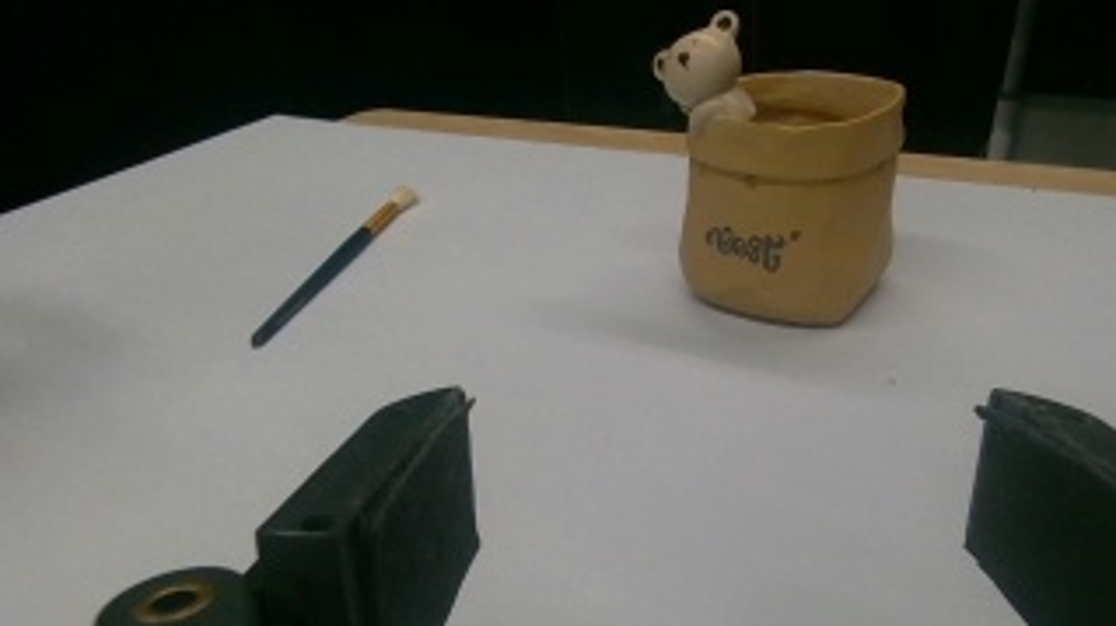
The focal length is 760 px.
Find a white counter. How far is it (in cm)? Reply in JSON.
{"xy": [652, 515], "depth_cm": 22.0}
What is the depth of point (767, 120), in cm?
31.0
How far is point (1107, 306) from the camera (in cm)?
28.6
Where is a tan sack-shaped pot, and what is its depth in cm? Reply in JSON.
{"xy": [785, 201], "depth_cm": 26.2}
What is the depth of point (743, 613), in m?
0.19
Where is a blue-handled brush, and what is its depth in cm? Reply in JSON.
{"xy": [334, 264], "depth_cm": 38.1}
